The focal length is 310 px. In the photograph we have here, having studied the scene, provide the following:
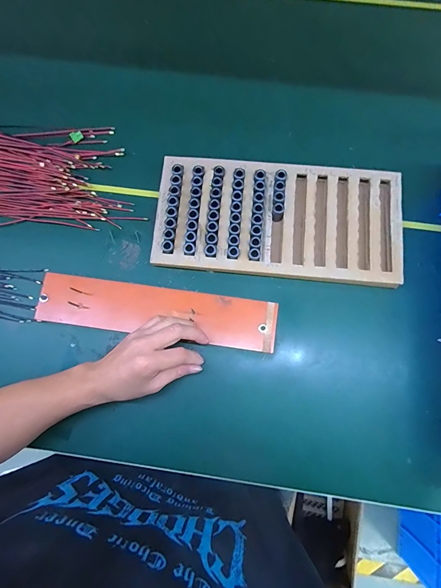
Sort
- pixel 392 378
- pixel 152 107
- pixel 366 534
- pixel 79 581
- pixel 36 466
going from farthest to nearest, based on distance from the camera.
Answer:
pixel 366 534
pixel 152 107
pixel 392 378
pixel 36 466
pixel 79 581

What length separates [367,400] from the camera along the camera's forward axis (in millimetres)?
437

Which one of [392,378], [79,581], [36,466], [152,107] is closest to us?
[79,581]

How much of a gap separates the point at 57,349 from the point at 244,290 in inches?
11.13

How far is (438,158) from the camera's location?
0.490 metres

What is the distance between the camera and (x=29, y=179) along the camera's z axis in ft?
1.528

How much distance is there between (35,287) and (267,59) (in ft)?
1.804

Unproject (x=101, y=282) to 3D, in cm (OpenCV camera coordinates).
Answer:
(-17.3, -1.6, 44.5)

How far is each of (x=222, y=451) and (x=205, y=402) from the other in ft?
0.226

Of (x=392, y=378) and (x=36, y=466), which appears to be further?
(x=392, y=378)

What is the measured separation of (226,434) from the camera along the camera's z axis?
42.8 centimetres

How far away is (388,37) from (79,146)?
557mm

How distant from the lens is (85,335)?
0.438 meters

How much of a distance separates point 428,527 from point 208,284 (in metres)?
0.934

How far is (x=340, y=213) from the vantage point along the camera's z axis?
1.499 ft

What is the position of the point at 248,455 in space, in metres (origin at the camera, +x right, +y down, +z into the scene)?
(0.038, 0.221, 0.420)

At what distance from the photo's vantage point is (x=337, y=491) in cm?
40.6

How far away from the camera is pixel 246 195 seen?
0.463m

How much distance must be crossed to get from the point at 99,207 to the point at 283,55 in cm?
41.9

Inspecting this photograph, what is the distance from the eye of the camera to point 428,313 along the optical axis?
44.5 cm

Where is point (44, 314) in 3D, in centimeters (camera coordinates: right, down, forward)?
(-25.1, 3.0, 43.5)

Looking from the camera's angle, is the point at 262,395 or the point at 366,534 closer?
the point at 262,395
